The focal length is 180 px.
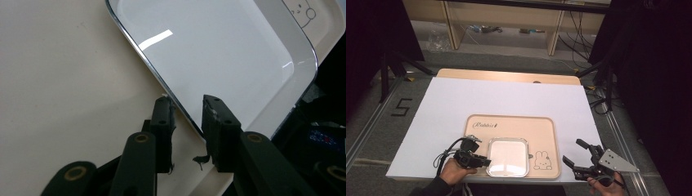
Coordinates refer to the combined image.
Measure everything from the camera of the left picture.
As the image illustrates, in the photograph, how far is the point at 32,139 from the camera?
9.1 cm

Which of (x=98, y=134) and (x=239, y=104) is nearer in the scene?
(x=98, y=134)

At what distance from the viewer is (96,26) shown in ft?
0.373

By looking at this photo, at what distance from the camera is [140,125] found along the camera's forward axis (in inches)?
4.48

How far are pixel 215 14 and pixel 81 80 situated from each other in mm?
123

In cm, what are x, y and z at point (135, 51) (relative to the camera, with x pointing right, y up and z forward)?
(-2.5, 3.2, 12.1)

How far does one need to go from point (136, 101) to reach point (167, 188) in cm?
6.0

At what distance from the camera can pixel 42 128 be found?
93 mm

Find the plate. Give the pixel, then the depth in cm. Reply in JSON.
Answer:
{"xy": [212, 49], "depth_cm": 14.8}

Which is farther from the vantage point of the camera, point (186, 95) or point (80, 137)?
point (186, 95)

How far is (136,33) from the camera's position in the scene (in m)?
0.125

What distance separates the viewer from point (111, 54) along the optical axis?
114mm

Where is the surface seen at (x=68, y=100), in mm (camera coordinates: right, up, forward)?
(-59, -2, 100)

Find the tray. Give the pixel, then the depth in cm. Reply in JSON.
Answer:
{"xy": [216, 59], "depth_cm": 14.8}

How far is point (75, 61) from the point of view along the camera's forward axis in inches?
4.14

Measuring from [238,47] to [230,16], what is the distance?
30 millimetres

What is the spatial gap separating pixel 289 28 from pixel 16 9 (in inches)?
8.83

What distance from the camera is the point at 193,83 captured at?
0.129m

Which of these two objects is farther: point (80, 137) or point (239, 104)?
point (239, 104)
